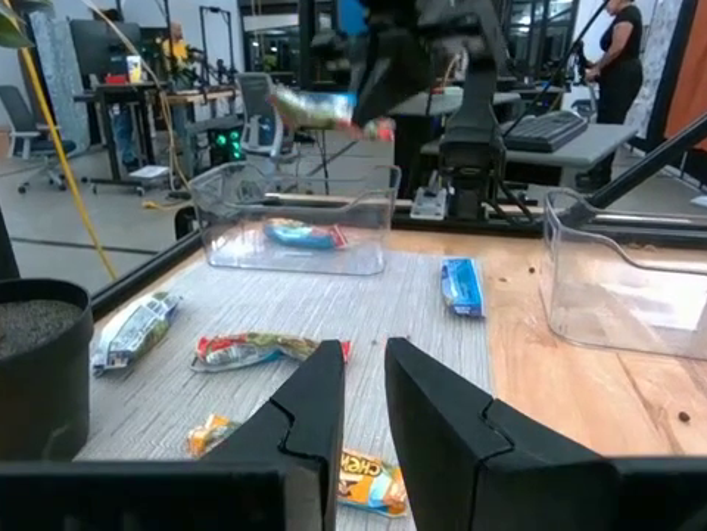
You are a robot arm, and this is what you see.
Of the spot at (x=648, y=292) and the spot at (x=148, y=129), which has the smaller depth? spot at (x=648, y=292)
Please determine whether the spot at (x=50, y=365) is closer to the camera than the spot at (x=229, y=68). Yes.
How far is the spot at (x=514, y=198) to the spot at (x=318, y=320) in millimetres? 426
